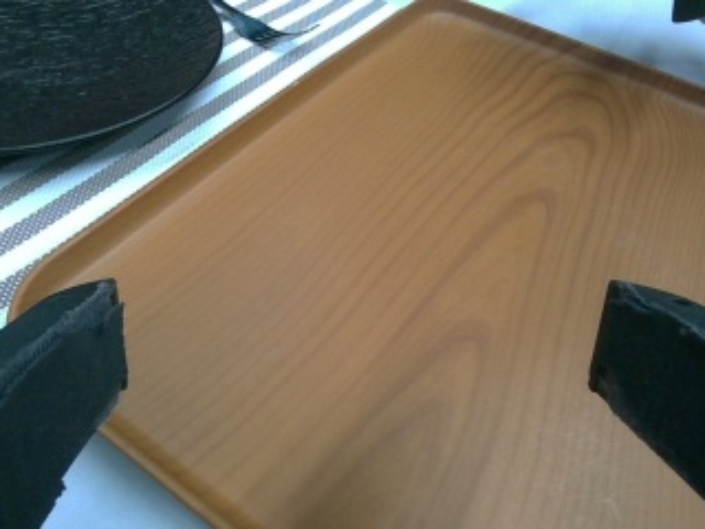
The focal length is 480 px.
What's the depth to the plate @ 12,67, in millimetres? Around 242 millimetres.
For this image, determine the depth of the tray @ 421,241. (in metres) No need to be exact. It's roughly 0.22 metres from the lens.
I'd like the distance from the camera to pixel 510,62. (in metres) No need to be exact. Depth: 0.34 metres.
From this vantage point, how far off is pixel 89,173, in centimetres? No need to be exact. Its depth is about 21 centimetres.
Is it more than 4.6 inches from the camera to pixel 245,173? yes
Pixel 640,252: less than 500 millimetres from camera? yes
